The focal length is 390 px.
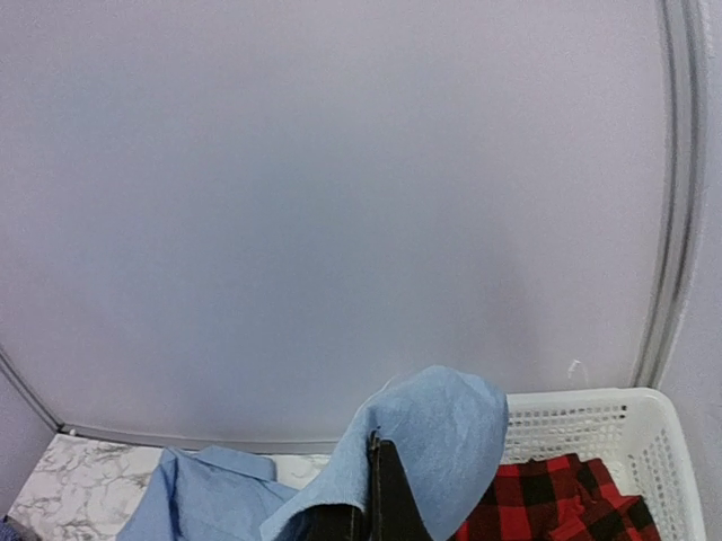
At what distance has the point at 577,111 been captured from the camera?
10.88 inches

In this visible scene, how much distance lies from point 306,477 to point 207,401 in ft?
0.609

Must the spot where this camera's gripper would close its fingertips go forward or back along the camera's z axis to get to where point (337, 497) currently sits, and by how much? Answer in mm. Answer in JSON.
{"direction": "back", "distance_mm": 25}

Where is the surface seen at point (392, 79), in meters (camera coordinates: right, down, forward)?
(0.032, -0.153, 0.289)

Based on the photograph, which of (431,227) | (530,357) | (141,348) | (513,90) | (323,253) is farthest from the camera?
(141,348)

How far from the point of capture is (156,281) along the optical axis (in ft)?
1.411

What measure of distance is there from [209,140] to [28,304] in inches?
19.49

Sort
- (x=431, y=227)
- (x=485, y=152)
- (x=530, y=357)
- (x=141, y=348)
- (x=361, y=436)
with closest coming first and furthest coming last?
(x=361, y=436), (x=485, y=152), (x=431, y=227), (x=530, y=357), (x=141, y=348)

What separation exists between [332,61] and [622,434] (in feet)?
1.629

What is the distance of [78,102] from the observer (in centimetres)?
32.2

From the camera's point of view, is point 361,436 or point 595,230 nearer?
point 361,436

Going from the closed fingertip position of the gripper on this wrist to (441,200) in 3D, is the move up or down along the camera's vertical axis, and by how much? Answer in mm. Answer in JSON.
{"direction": "up", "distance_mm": 113}

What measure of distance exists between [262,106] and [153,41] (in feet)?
0.424

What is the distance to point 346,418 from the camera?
506 mm

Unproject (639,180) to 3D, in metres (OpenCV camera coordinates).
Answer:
(0.274, -0.084, 0.295)

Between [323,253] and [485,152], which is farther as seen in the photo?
[323,253]

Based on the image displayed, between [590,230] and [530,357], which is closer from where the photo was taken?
[590,230]

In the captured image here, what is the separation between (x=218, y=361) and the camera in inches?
19.02

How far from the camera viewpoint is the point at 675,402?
34.7 cm

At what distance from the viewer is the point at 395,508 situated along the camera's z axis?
0.213 feet

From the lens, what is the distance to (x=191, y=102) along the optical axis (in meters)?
0.315

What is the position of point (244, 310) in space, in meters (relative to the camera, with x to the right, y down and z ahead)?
(-0.123, 0.048, 0.432)

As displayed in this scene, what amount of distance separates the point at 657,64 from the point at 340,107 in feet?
0.959

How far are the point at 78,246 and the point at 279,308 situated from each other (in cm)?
28.7

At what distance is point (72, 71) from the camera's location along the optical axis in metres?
0.303

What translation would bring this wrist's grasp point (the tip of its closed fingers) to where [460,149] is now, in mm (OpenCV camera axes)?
(91, -153, 217)

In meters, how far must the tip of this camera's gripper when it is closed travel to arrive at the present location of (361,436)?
0.009
